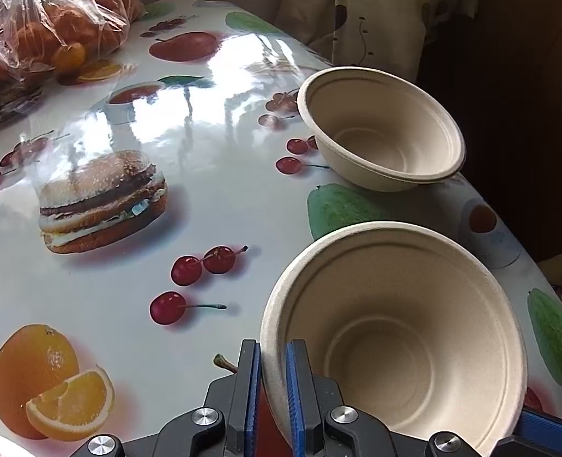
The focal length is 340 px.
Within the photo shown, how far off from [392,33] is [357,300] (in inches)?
18.63

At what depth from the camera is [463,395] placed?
0.463 ft

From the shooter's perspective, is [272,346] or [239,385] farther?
[272,346]

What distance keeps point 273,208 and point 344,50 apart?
0.385m

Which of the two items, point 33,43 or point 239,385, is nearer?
point 239,385

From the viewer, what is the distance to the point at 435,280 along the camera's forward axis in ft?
0.539

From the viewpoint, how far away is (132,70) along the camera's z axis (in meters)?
0.312

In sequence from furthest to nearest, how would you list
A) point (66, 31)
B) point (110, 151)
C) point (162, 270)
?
point (66, 31) > point (110, 151) > point (162, 270)

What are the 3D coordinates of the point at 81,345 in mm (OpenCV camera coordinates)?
(-108, 61, 151)

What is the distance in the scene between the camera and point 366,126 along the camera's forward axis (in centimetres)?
28.5

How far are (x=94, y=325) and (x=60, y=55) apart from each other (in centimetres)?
30.6

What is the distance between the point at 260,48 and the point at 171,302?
316 mm

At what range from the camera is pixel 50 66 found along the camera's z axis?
27.6 centimetres

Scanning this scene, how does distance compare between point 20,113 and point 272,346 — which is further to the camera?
point 20,113

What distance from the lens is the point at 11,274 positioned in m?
0.162

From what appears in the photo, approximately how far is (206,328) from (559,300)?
318 mm

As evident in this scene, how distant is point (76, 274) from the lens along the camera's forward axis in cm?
17.4

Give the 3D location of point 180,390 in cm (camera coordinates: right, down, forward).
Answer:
(-5.1, 8.0, 15.0)

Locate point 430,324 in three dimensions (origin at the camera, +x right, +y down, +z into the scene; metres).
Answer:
(0.083, 0.051, 0.167)

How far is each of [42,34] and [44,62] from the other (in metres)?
0.035

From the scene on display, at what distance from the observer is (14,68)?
0.254 meters

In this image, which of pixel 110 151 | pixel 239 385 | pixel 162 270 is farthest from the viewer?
pixel 110 151

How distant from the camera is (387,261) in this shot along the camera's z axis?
16.6 cm
